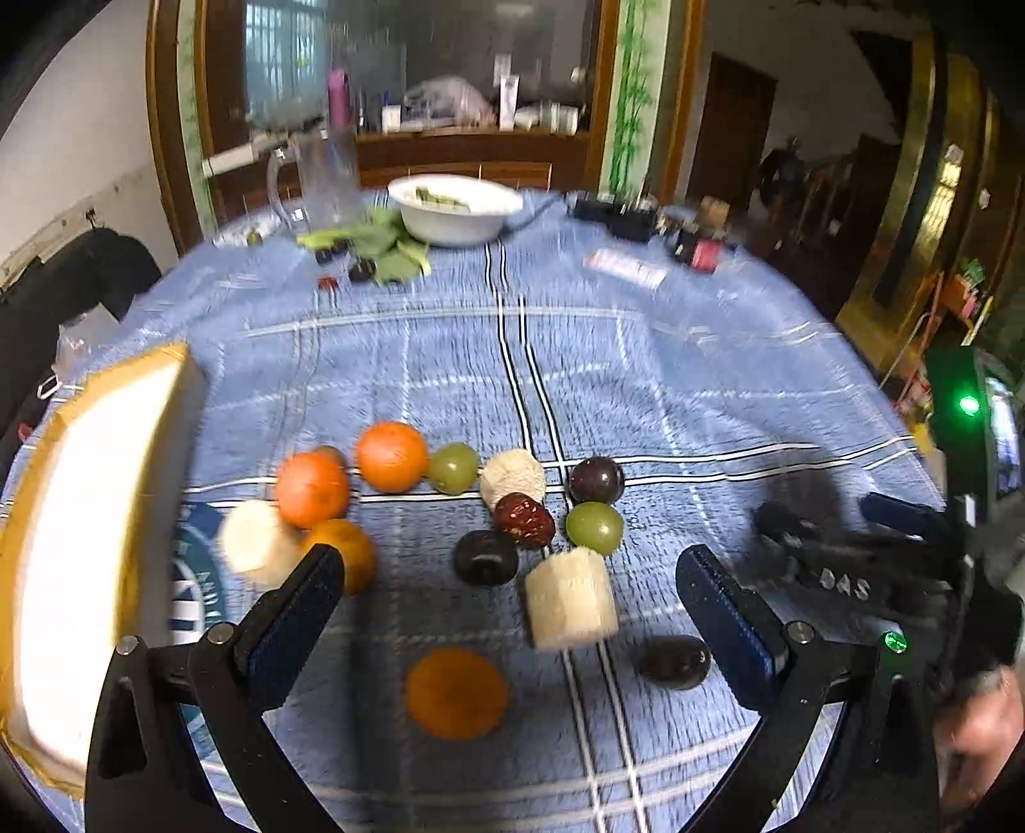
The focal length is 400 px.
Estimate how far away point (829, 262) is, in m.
2.019
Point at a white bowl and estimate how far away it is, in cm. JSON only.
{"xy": [432, 223], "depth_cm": 36.1}
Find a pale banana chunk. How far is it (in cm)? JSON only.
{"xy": [571, 605], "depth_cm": 13.0}
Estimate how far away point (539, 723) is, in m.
0.122
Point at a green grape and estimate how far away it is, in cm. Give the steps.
Position in the image: (453, 466)
Edges: (450, 494), (457, 443)
Apparent size = √((457 − 450)² + (494 − 443)²) = 51 px
Actual size ≈ 2.5 cm
Distance from the camera = focal length × actual size / apparent size = 400 × 2.5 / 51 = 19.6 cm
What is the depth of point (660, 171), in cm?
100.2
